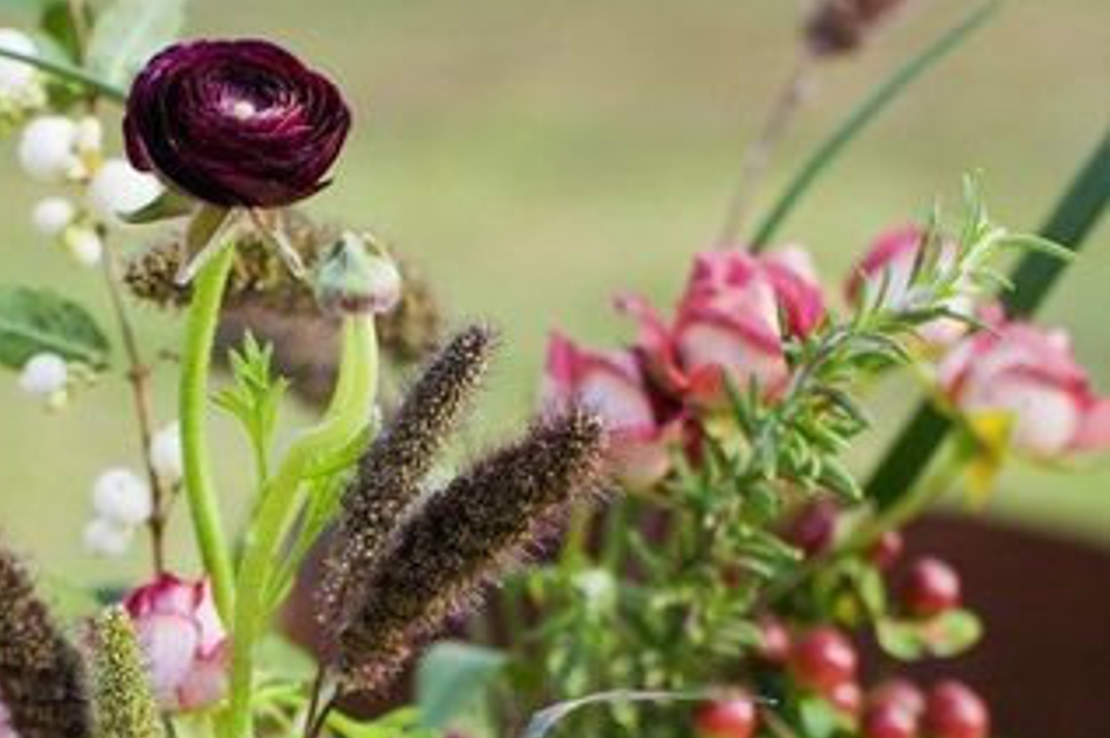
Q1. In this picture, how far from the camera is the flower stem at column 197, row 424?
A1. approx. 103.3 cm

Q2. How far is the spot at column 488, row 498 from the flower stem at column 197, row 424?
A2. approx. 6.7 cm

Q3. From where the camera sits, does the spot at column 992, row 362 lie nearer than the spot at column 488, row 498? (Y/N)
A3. N

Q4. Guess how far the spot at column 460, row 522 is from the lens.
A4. approx. 101.4 cm

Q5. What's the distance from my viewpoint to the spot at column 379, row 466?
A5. approx. 101.3 cm

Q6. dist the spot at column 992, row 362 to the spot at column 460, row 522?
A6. approx. 21.2 cm

